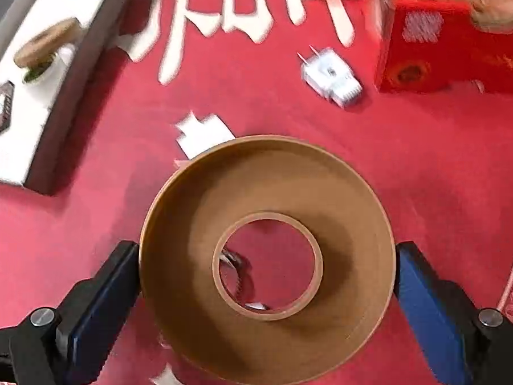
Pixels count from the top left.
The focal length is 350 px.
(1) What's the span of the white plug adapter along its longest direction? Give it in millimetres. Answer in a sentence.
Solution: The actual length of the white plug adapter is close to 50 millimetres.
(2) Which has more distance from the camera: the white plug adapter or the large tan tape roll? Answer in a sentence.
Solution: Out of the large tan tape roll and the white plug adapter, the one further from the camera is the white plug adapter.
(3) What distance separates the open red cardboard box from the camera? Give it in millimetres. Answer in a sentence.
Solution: The distance between the lens and the open red cardboard box is 215 millimetres.
